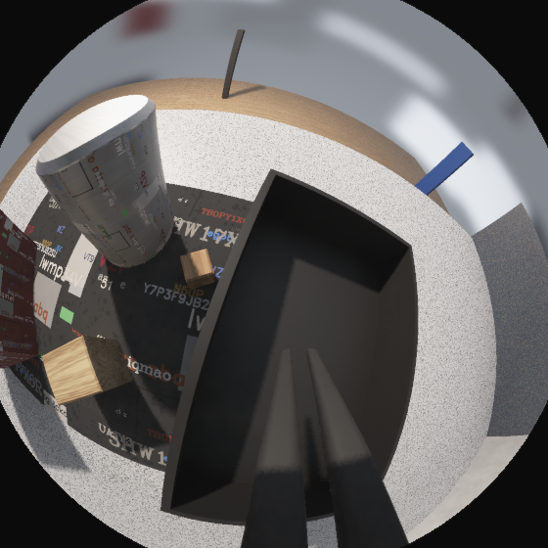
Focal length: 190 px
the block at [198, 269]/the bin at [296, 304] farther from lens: the bin
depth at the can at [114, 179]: 6 cm
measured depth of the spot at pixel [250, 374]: 12 cm
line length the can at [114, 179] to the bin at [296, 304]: 15 cm
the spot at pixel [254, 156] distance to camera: 21 cm
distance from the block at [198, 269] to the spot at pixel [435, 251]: 42 cm
